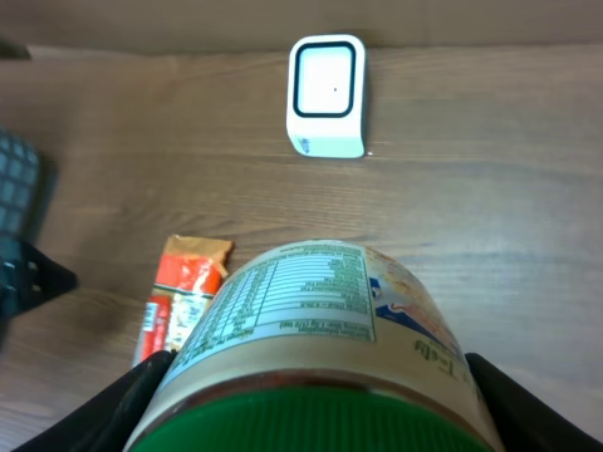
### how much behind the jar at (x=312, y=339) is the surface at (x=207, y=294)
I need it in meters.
Close to 0.424 metres.

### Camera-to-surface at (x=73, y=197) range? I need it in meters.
Close to 0.640 metres.

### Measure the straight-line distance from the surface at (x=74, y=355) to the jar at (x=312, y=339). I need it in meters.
Approximately 0.603 metres.

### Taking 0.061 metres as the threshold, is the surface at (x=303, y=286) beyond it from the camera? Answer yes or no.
yes

